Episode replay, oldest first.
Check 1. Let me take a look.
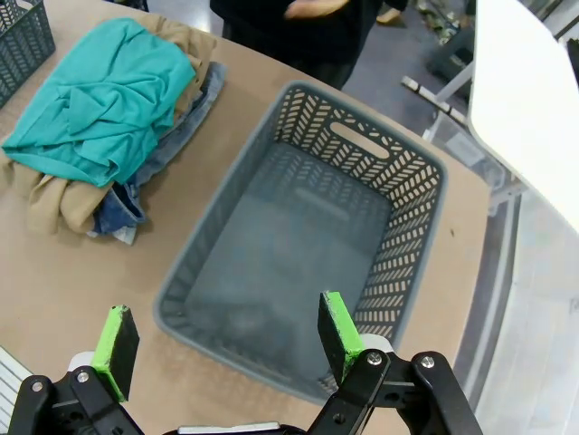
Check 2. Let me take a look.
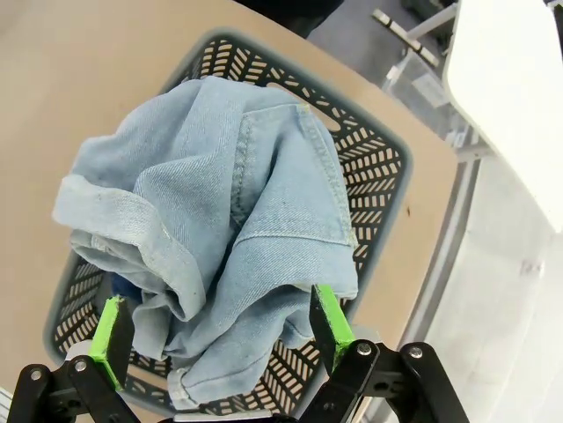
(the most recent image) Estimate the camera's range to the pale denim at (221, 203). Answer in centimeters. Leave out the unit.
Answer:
16.7
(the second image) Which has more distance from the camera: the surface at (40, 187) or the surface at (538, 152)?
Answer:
surface at (538, 152)
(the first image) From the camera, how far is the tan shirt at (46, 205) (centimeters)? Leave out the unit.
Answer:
27.0
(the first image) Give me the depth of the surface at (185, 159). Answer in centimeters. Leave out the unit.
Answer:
42.9
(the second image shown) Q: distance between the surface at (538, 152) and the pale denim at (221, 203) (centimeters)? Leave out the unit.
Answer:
82.7
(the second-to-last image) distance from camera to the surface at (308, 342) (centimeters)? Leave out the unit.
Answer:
39.4
